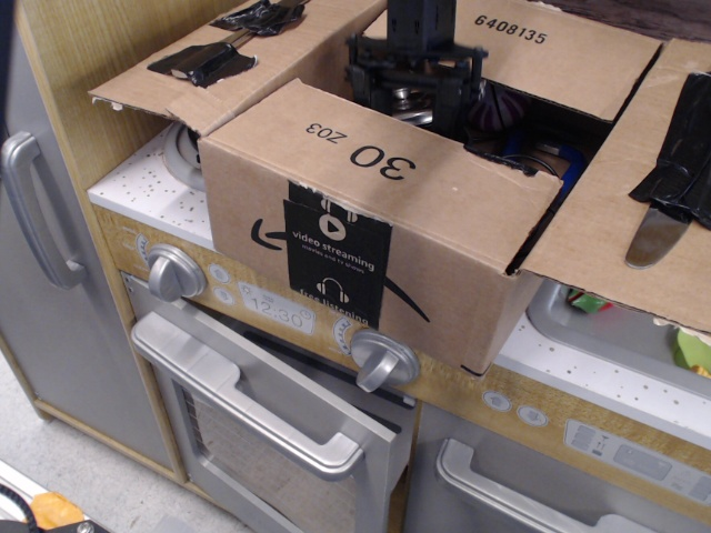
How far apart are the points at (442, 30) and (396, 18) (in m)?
0.034
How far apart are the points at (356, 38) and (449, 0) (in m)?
0.069
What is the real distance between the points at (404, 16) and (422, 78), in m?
0.041
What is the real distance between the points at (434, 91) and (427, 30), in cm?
4.0
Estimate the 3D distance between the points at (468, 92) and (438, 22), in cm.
5.0
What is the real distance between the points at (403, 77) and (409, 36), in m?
0.030
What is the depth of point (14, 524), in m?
0.264
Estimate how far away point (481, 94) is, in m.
0.437
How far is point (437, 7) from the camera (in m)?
0.430
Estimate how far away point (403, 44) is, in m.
0.438
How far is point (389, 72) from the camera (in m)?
0.460
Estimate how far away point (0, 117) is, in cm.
17.2
